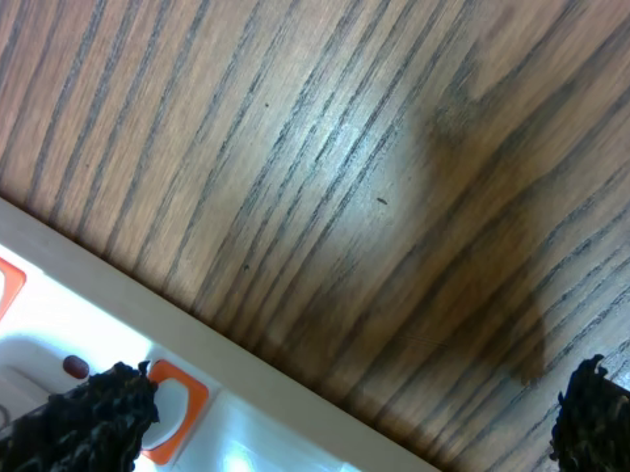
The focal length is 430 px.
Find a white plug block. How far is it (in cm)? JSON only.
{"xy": [172, 392], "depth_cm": 10.4}
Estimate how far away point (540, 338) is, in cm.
10.6
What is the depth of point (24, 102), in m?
0.118
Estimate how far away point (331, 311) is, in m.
0.114
